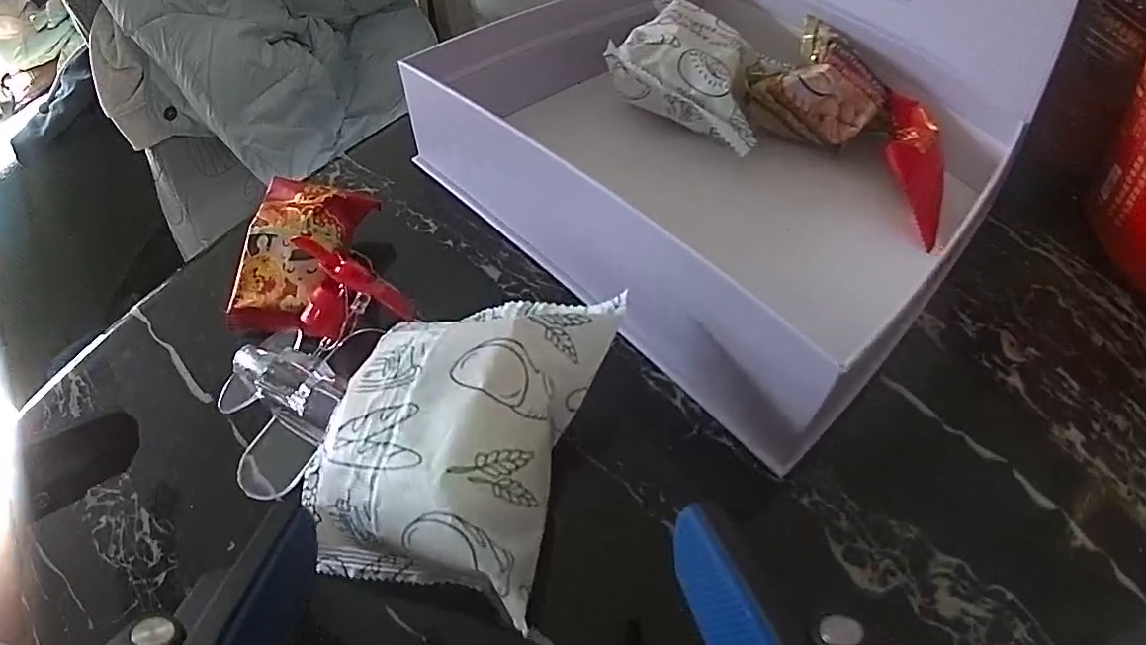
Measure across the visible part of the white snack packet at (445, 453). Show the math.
Physical span: about 8.0 cm
Endpoints: (406, 581), (491, 308)
Span in the image = sqrt((491 - 406)^2 + (581 - 308)^2) = 286 px
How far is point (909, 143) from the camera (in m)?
0.21
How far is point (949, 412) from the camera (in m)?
0.18
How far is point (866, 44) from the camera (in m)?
0.26
